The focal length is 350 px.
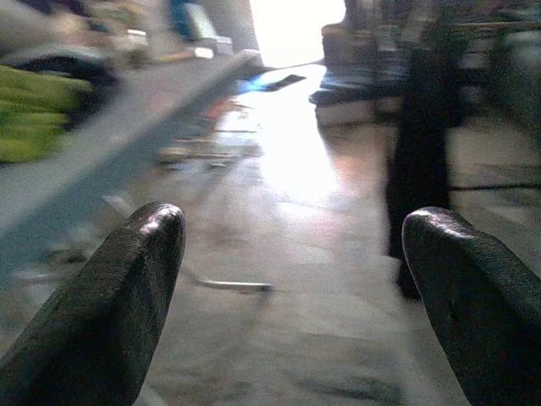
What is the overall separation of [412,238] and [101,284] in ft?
0.250

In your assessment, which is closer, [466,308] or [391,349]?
[466,308]

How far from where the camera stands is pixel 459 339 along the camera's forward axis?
0.242ft

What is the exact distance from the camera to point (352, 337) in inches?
37.27

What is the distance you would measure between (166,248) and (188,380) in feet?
3.337

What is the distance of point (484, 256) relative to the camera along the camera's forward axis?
70mm

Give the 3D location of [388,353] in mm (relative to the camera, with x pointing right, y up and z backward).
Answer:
(297, -392, -895)

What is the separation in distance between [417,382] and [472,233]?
92.0 cm

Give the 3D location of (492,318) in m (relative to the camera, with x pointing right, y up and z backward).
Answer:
(0.041, -0.022, -0.064)

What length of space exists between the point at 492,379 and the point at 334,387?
35.89 inches

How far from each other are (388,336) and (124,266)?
0.991m

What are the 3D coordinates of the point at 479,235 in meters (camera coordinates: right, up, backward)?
(0.047, -0.008, -0.078)

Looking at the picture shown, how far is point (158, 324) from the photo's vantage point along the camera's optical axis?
2.82 inches

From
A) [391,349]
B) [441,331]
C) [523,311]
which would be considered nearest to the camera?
[523,311]

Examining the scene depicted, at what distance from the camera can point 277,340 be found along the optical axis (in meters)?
0.987

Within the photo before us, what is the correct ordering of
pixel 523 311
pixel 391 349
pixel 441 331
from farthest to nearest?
pixel 391 349
pixel 441 331
pixel 523 311

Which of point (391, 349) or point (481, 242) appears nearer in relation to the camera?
point (481, 242)

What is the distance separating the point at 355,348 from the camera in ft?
3.020

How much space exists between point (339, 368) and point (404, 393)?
0.161 meters

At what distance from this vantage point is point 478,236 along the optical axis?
78 mm

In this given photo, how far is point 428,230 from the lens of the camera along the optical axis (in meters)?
0.087

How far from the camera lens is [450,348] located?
78mm
